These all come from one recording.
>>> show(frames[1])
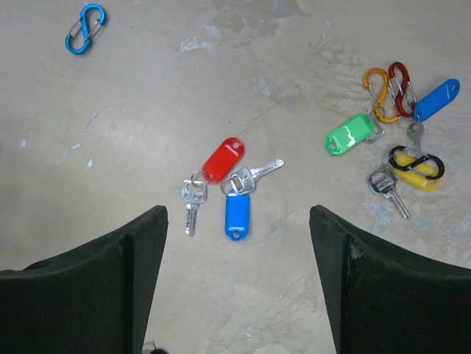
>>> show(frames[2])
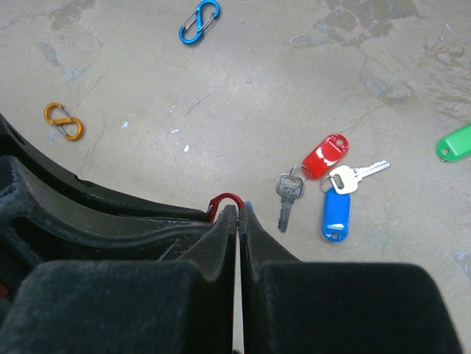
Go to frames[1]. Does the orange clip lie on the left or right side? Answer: right
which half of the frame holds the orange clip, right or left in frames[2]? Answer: left
